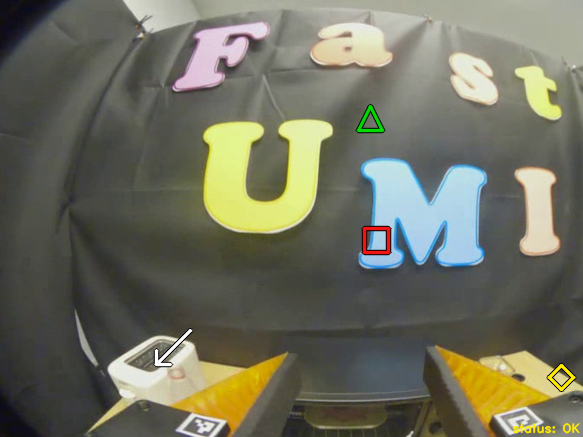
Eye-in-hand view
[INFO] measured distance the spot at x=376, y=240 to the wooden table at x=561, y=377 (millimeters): 733
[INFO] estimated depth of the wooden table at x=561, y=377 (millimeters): 348
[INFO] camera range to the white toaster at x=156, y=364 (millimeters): 453
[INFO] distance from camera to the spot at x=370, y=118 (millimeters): 697
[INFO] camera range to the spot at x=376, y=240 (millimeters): 674
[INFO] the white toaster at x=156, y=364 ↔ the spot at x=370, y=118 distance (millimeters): 856
